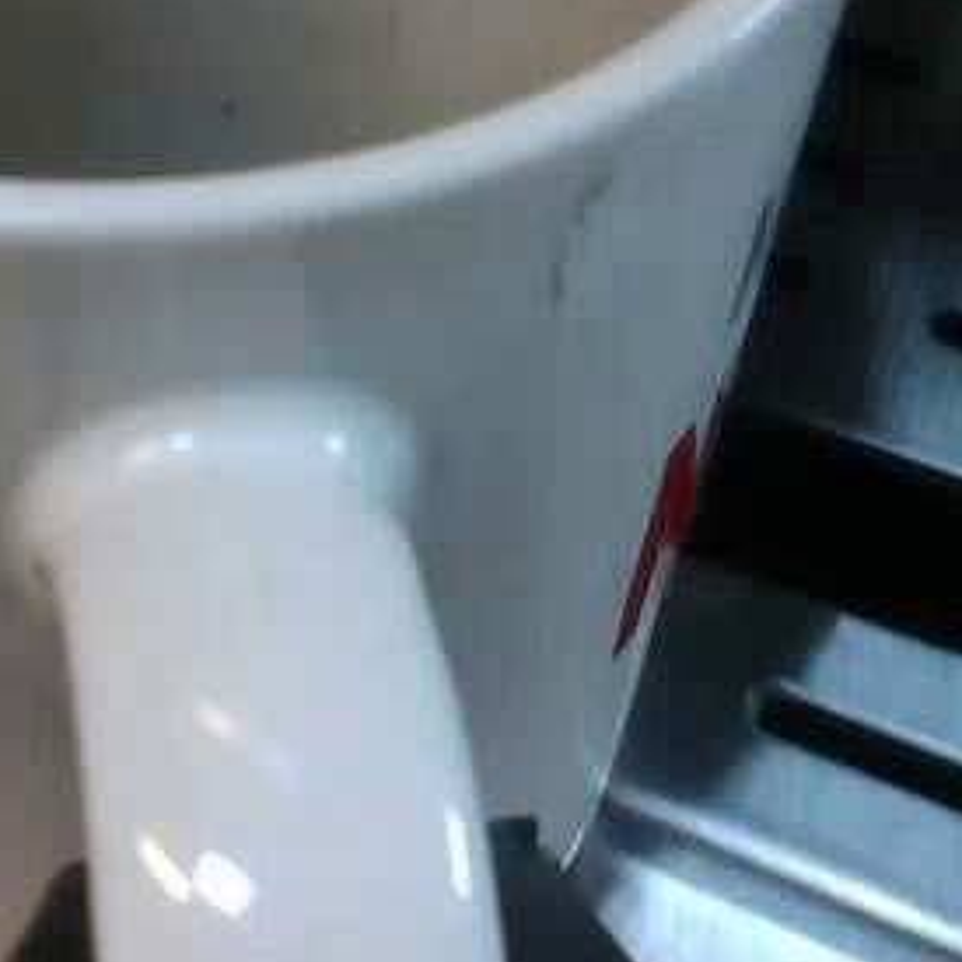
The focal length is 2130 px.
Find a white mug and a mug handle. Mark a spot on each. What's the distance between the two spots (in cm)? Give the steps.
White mug: at (134, 145), depth ~ 18.4 cm
Mug handle: at (299, 960), depth ~ 8.4 cm
Offset across the image ~ 5.2 cm
Depth offset = 18.4 - 8.4 = 10.0 cm
Total distance = sqrt(offset across the image**2 + depth offset**2) = sqrt(5.2**2 + 10.0**2) = 11.3 cm
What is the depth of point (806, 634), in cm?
19.6
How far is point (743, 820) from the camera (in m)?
0.18
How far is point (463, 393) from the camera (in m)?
0.11
